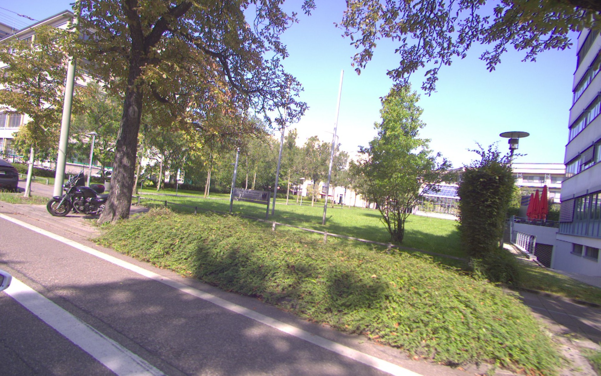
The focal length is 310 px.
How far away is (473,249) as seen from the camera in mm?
8448

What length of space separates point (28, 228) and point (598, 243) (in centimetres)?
2481

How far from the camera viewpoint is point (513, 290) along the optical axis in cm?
713

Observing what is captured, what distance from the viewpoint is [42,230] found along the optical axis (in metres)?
7.69

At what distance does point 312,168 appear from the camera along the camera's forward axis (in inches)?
1555

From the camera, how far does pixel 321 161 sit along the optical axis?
40.4 meters

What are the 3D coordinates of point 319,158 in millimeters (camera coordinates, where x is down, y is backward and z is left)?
(-4808, -40957, -2359)

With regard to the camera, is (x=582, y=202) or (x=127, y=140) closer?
(x=127, y=140)

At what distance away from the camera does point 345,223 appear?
18.2 metres

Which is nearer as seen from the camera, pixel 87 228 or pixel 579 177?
pixel 87 228

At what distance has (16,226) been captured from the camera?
7.66m

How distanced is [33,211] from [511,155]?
48.4ft

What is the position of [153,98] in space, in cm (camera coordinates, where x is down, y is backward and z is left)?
(-353, -1162, 557)

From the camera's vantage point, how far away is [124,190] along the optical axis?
879cm

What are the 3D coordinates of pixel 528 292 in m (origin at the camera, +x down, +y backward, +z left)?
(2.12, -7.12, -5.22)

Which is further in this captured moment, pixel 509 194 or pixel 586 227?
pixel 586 227

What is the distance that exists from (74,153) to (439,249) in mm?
30354

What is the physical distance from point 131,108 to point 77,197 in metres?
3.21

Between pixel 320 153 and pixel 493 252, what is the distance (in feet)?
115

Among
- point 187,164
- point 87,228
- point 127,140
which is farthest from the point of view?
point 187,164

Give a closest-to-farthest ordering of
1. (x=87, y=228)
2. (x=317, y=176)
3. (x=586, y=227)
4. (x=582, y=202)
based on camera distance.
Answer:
(x=87, y=228)
(x=586, y=227)
(x=582, y=202)
(x=317, y=176)

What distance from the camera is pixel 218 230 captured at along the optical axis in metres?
6.29

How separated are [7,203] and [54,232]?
201 inches
